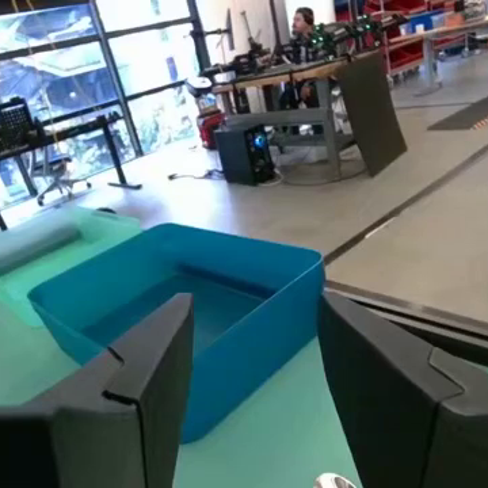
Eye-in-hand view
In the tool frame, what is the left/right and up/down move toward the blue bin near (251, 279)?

1.7cm to the right, 13.4cm down.

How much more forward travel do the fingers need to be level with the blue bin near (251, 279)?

32.0cm.

